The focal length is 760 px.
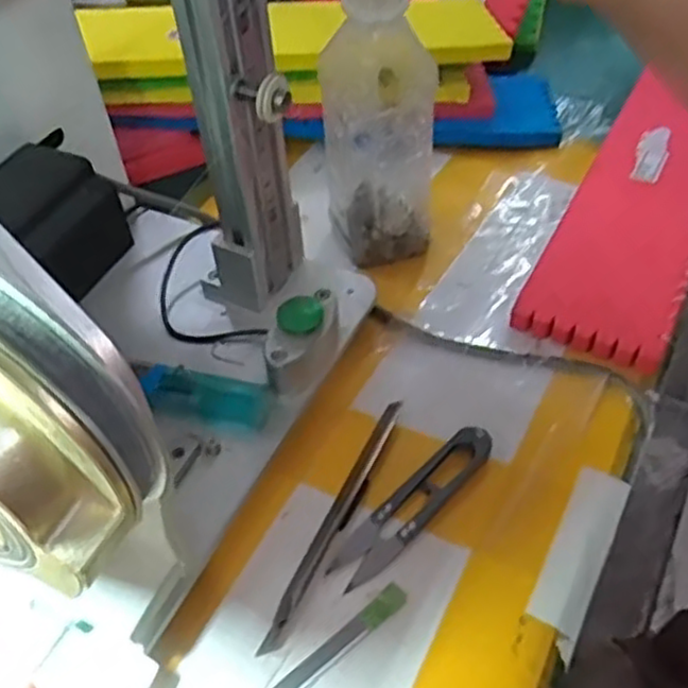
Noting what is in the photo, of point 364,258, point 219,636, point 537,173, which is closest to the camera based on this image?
point 219,636

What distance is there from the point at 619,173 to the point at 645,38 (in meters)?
0.171

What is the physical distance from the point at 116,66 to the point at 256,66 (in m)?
0.193

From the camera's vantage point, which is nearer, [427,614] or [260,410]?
[427,614]

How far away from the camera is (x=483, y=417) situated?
389 millimetres

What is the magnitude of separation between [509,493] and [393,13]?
24.3cm

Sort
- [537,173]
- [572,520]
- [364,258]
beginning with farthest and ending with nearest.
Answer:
[537,173], [364,258], [572,520]

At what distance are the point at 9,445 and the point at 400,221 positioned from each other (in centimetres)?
30.9

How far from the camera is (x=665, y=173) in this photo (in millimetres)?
495

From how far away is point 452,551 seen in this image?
13.34 inches

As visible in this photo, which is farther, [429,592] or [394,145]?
[394,145]

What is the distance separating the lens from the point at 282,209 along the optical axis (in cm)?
40.4

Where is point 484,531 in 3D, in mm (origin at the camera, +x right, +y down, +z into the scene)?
(65, 86, 347)

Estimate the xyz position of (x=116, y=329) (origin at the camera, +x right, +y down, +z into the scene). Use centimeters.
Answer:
(-12.1, -0.8, 40.3)

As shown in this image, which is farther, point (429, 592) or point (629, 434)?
point (629, 434)

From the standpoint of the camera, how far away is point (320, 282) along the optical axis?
0.435 meters

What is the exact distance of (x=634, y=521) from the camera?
1.124 m

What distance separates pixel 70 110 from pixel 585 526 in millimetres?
342

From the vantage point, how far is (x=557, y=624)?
31.8cm

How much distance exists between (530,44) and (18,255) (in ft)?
1.742

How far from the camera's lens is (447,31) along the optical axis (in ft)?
1.852

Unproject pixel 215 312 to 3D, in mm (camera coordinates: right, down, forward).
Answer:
(-71, -17, 421)

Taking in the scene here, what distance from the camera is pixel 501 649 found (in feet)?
1.011
